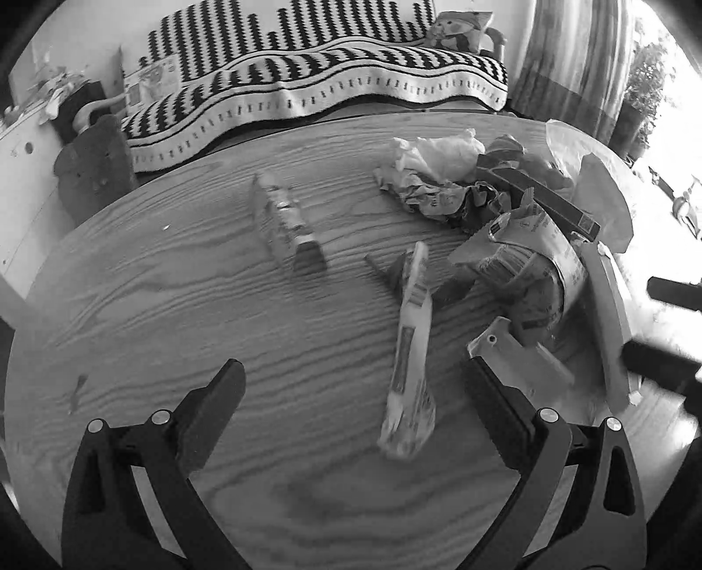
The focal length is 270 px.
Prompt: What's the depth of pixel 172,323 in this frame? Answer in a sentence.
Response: Relative to the camera, pixel 172,323 sits at a depth of 0.153 m.

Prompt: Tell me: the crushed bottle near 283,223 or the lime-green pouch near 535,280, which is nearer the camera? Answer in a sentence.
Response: Comparing the crushed bottle near 283,223 and the lime-green pouch near 535,280, the smaller distance from the camera belongs to the lime-green pouch.

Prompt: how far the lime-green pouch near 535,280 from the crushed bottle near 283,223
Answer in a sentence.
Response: The straight-line distance between the lime-green pouch near 535,280 and the crushed bottle near 283,223 is 0.142 m.

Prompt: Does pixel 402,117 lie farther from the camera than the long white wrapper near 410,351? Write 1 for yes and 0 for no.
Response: 1

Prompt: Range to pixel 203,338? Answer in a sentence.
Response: Relative to the camera, pixel 203,338 sits at a depth of 0.146 m.

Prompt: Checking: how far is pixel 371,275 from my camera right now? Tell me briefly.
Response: The camera is separated from pixel 371,275 by 0.167 m.

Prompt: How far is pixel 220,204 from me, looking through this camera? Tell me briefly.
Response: The distance from the camera to pixel 220,204 is 0.222 m.

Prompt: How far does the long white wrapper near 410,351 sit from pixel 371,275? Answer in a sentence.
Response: The 3D distance between pixel 371,275 and the long white wrapper near 410,351 comes to 0.059 m.

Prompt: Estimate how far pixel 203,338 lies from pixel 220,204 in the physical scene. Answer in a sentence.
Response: The direct distance between pixel 220,204 and pixel 203,338 works out to 0.134 m.

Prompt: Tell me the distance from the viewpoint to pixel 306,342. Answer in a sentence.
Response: In this image, the depth of pixel 306,342 is roughly 0.144 m.

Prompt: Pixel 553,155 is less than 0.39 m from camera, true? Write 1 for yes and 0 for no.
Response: 1

